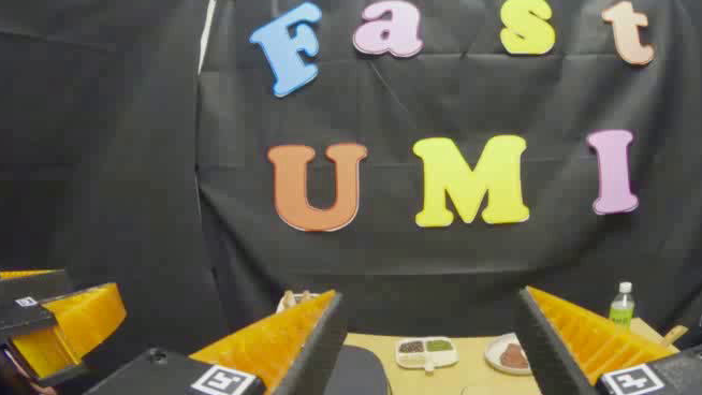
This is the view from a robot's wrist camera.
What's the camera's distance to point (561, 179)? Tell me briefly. 914 millimeters.
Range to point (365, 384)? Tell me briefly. The camera is 468 millimeters from point (365, 384).
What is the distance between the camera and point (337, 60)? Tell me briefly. It's roughly 1032 millimeters from the lens.
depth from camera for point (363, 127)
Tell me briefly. It's about 1047 millimeters away.
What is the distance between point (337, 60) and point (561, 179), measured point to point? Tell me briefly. My estimate is 839 millimeters.
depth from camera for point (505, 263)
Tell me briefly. 970 millimeters.
